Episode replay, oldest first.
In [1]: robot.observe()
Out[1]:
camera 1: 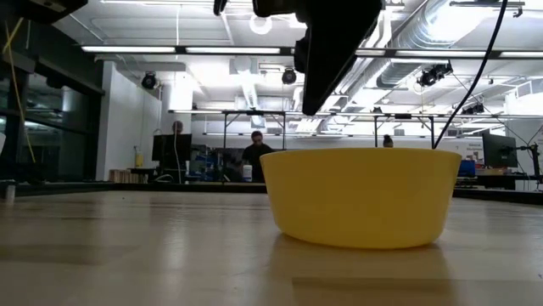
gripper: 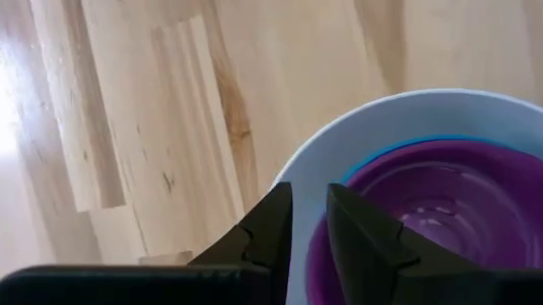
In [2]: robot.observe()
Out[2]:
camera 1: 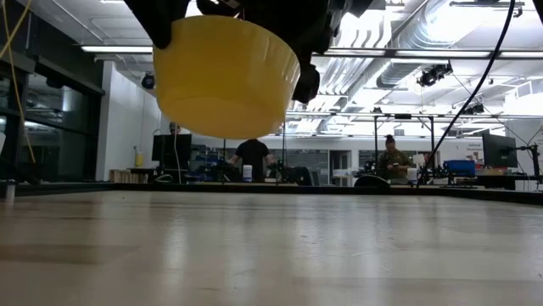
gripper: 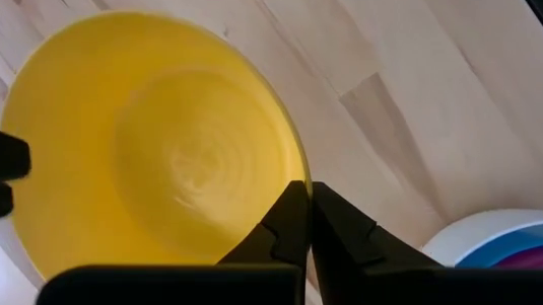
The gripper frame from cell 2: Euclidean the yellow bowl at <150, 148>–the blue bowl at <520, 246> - 20.2 cm.
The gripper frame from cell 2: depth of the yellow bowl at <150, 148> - 15.1 cm.
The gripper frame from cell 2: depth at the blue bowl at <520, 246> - 17.8 cm.
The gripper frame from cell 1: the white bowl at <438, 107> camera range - 13.9 cm.
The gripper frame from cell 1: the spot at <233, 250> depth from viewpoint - 6.4 cm.
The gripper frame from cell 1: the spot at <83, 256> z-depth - 26.2 cm.
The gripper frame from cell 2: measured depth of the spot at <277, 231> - 7.1 cm.
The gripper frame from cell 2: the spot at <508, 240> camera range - 18.0 cm.
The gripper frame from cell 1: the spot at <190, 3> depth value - 22.0 cm.
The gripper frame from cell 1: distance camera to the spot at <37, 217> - 26.8 cm.
